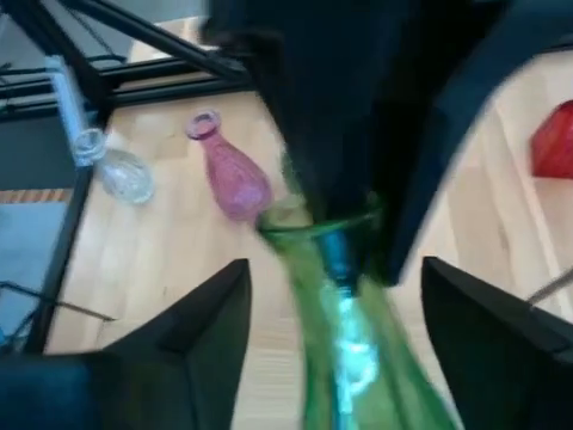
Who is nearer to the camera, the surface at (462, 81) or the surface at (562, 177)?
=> The surface at (462, 81) is closer to the camera.
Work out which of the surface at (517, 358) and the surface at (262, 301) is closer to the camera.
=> The nearer one is the surface at (517, 358).
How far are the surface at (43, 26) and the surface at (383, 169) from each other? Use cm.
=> About 55.3 centimeters, straight-line.
